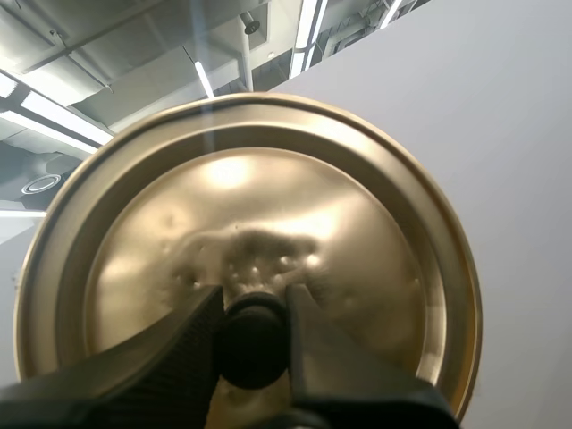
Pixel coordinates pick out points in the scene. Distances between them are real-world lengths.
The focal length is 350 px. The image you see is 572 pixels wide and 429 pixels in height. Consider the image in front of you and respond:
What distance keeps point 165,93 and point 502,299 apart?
338.9 centimetres

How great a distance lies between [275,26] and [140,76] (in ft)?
4.149

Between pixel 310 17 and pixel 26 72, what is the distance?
1.983 m

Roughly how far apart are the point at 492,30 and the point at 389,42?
0.451 ft

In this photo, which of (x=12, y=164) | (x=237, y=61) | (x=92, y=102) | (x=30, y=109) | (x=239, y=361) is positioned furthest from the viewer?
(x=237, y=61)

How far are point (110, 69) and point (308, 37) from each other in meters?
1.553

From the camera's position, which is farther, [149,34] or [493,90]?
[149,34]

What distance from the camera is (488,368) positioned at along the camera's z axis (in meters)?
0.432

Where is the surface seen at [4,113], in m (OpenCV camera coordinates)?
(-0.876, -0.304, 1.050)

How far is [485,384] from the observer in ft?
1.416

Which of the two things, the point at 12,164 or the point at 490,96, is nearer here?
the point at 490,96

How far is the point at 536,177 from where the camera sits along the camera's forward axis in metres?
0.432

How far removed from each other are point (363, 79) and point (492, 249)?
10.44 inches

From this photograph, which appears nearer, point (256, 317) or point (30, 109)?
point (256, 317)

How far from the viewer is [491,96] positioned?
17.39 inches

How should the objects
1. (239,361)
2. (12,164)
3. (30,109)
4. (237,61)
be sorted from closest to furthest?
(239,361), (30,109), (12,164), (237,61)

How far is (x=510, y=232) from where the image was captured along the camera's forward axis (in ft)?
1.407

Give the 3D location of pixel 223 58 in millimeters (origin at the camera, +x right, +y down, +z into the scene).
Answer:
(-611, -1386, 3092)

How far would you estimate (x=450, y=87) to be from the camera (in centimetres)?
44.1

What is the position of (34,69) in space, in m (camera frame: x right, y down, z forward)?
(-1.696, -0.950, 2.262)

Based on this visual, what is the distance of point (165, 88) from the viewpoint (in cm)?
315.0

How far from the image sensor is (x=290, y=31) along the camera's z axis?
10.834 feet

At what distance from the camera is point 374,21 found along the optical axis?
3.609m
